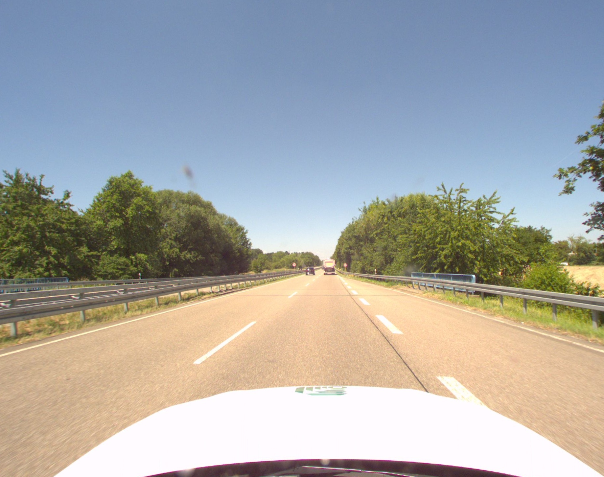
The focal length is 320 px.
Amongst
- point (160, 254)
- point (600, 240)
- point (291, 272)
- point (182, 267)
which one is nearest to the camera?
point (600, 240)

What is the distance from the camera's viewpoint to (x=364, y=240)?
40890 mm

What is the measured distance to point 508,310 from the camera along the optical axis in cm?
1038

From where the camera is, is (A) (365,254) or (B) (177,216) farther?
(B) (177,216)

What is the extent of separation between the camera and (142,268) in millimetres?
38785

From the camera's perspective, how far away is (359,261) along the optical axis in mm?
49772

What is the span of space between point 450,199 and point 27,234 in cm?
3719

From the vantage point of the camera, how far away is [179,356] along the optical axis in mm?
5598

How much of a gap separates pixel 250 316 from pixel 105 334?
395cm

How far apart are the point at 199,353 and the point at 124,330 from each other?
3547 millimetres

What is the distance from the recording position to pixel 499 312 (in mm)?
10049

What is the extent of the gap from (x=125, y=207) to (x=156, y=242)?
7.56m

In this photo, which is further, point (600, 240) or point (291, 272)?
point (291, 272)

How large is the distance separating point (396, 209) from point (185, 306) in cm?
3089

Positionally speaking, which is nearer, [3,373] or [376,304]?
[3,373]

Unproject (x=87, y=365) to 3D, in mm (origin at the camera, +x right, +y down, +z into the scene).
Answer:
(-3425, 2023, 5139)

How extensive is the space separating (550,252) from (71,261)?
140 feet

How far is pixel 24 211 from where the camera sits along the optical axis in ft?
105

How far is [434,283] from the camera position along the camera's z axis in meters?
17.6

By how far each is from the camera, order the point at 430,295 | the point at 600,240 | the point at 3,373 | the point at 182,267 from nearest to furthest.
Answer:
1. the point at 3,373
2. the point at 600,240
3. the point at 430,295
4. the point at 182,267

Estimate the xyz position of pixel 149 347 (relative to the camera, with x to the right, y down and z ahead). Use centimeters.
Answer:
(-302, 215, 634)

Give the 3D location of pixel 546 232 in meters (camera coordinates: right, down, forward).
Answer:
(23.37, -0.51, 29.39)

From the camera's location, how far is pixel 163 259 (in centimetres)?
4845
